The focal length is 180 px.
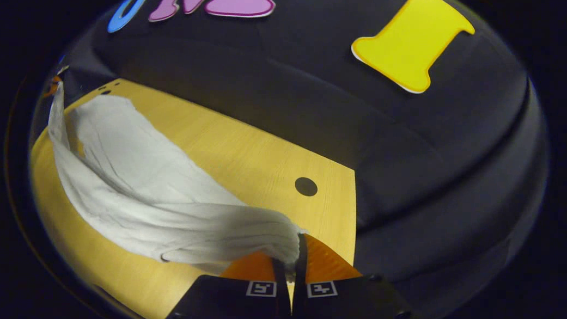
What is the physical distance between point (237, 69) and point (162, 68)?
0.261 m

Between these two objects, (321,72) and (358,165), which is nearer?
(321,72)

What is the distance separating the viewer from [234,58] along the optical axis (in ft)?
1.002

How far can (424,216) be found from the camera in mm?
370

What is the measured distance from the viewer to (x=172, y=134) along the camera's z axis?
363mm

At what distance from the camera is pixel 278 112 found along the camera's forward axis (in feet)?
1.330

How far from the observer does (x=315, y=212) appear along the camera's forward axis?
35.2 cm

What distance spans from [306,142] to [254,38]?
320mm

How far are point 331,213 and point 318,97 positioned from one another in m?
0.291

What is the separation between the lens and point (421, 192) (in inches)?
15.37

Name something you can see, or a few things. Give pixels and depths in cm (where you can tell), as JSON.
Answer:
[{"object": "trousers", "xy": [141, 188]}, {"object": "table", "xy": [244, 160], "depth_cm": 38.9}]

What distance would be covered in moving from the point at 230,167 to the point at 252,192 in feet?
0.268

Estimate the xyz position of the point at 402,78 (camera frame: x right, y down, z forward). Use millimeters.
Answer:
(226, -178, 241)

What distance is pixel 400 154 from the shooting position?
0.374 meters

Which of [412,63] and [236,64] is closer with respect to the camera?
[412,63]

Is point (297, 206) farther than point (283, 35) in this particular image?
Yes

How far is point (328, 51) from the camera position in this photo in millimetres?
253

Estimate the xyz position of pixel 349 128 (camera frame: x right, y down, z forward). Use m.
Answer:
(0.155, -0.083, 0.381)
